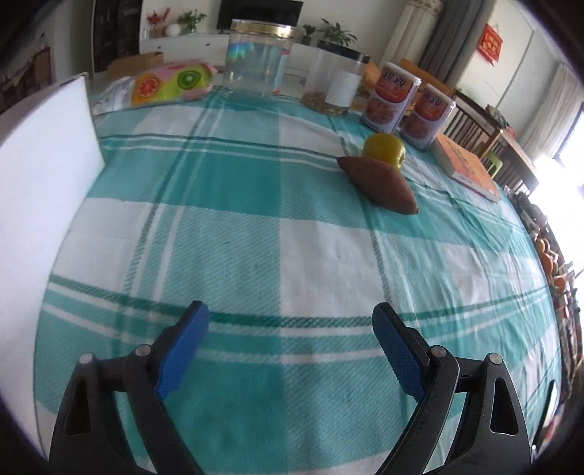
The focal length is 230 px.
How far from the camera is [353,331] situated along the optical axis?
0.431 ft

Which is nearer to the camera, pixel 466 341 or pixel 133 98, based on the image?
pixel 466 341

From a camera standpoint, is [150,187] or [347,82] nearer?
[150,187]

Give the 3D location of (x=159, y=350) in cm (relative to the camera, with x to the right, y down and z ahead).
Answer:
(-4.8, 4.0, 6.7)

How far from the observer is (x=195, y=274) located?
0.421ft

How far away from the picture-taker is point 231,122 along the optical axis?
0.759 ft

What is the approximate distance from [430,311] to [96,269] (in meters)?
0.251

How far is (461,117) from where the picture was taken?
136.3 centimetres

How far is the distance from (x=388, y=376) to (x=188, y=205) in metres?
0.184

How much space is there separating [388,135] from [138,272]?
0.265m

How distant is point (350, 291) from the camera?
5.81 inches

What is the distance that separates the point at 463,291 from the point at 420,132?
0.282 meters

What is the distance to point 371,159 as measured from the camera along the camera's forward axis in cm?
19.5

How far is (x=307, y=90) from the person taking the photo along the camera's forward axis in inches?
11.66

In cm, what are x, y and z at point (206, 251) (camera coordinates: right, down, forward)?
(-5.3, 0.6, 13.9)

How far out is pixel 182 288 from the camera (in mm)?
122

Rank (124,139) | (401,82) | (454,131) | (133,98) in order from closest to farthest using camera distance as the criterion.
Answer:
(124,139)
(133,98)
(401,82)
(454,131)
